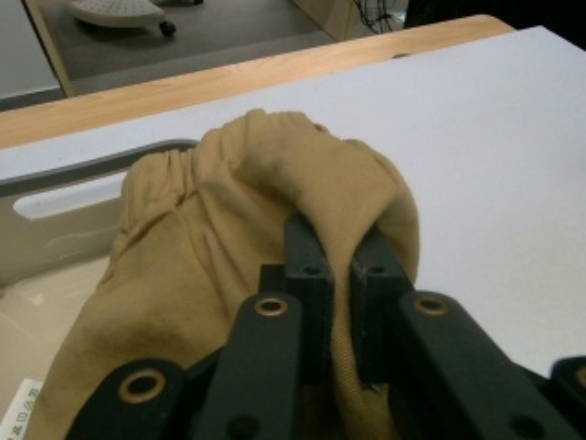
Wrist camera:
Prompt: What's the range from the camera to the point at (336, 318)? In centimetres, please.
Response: Its depth is about 8.4cm.

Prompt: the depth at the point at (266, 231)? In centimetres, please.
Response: It's about 13.1cm away.

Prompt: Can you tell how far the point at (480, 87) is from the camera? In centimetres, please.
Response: I'd estimate 52.0cm.

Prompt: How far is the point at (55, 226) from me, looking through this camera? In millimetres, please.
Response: 279mm or so.

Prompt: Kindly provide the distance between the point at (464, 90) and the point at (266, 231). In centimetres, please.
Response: ~47.4cm

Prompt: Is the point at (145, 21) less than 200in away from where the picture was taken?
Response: Yes

